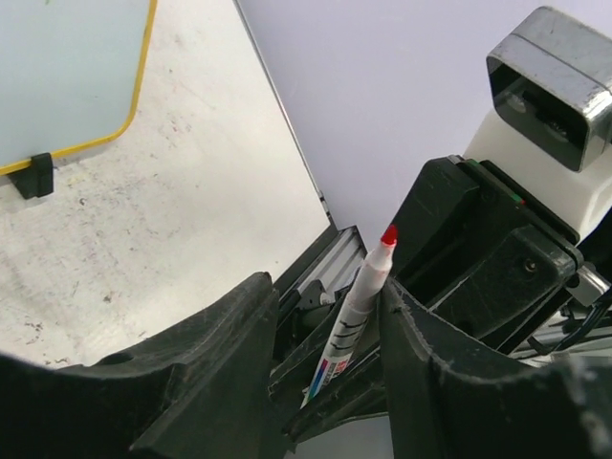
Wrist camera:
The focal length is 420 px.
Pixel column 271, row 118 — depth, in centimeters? ~65.6 cm
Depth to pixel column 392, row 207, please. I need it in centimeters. ~75.1 cm
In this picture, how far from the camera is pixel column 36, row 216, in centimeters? ~31.7 cm
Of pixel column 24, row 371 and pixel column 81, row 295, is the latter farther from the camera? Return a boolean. true
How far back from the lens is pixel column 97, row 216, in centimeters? ~35.8 cm
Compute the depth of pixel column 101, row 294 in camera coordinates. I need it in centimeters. ~34.3 cm
